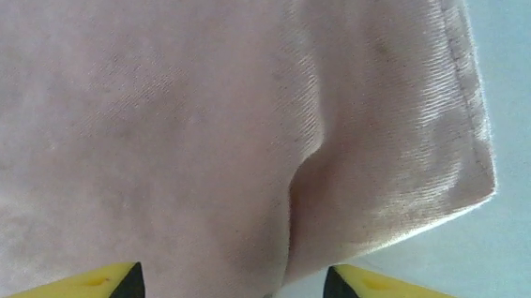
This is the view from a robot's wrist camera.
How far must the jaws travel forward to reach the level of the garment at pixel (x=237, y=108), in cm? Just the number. 3.3
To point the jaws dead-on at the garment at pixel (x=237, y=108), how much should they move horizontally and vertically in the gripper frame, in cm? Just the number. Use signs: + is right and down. 0.1, -3.5
